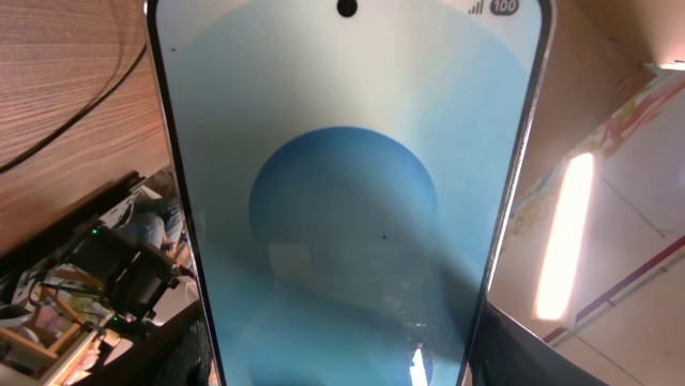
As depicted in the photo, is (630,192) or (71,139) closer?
(71,139)

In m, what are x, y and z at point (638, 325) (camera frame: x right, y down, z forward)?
(2.161, 0.958, 2.510)

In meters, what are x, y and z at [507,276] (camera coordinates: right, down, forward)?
(1.374, 0.681, 2.878)

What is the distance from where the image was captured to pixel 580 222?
2.697m

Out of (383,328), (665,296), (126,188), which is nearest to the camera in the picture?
(383,328)

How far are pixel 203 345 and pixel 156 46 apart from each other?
6.6 centimetres

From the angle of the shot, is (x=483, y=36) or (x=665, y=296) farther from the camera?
(x=665, y=296)

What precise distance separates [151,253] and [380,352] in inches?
18.65

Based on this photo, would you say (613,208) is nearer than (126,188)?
No

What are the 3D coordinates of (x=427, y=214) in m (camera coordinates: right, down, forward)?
(0.019, 0.005, 0.077)

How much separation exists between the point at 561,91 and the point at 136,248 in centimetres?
96.3

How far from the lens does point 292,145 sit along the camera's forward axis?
7.2cm

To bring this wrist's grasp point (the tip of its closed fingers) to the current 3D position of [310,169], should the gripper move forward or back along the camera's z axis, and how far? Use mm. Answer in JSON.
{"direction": "back", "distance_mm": 21}

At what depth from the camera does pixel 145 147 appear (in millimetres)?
539

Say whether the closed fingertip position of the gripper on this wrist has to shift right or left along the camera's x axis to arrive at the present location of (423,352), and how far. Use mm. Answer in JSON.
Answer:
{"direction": "right", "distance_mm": 23}

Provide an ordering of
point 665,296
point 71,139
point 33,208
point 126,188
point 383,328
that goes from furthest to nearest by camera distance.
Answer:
point 665,296
point 126,188
point 33,208
point 71,139
point 383,328

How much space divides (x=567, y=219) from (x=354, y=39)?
3232mm

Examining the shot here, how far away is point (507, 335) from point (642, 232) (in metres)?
3.380

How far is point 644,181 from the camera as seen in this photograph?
263.9 centimetres

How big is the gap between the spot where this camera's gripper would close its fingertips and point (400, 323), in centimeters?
1.7

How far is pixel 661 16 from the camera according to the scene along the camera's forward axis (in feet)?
2.105

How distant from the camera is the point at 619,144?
2738 mm

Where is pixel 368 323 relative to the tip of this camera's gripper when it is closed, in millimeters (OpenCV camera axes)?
(8, 0, -5)

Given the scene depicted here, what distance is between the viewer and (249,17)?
61mm

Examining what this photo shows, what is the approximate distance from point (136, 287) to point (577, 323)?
3167 mm

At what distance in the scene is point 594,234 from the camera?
8.886ft

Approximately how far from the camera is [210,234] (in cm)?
8.1
